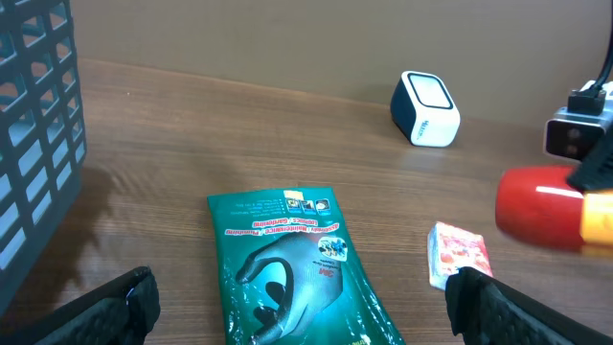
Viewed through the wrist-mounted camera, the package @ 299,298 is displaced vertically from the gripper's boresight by 125 millimeters down.
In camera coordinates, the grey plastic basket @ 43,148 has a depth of 230 millimeters.
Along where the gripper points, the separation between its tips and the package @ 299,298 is 107 millimeters.
